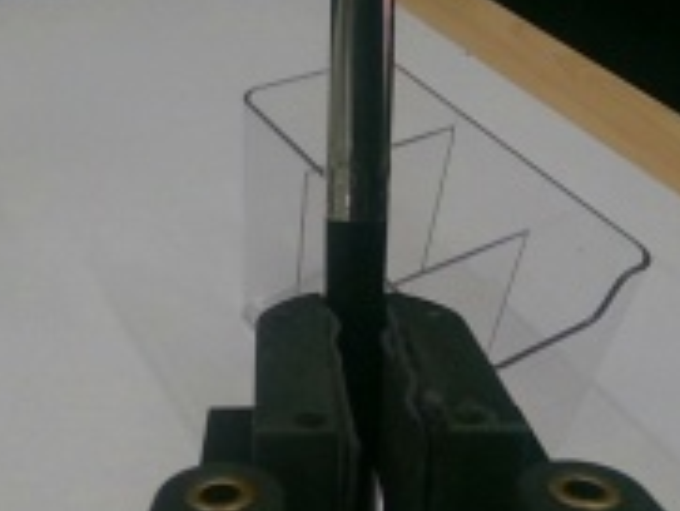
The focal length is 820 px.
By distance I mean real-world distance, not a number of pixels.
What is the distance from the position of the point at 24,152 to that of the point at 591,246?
0.30 meters

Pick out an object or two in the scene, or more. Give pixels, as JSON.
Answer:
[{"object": "pen", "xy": [358, 69]}]

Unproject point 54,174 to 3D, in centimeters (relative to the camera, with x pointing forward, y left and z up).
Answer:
(40.4, 14.3, 4.0)

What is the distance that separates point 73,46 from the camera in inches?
19.86

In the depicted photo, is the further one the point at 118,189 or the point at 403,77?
the point at 118,189

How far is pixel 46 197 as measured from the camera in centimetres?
39.0

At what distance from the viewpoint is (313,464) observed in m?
0.07

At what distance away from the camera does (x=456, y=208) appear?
291mm

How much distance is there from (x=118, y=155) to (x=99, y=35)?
0.14 meters

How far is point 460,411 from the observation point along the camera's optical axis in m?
0.07

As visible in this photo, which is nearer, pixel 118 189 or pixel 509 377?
pixel 509 377

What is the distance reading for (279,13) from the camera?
566 mm

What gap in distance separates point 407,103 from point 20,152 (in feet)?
0.73

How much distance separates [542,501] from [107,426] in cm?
25.1

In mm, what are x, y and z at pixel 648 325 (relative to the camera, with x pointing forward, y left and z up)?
(361, -133, -31)

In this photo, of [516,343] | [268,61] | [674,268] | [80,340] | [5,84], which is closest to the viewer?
[516,343]

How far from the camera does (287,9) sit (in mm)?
571

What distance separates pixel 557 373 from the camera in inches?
9.30
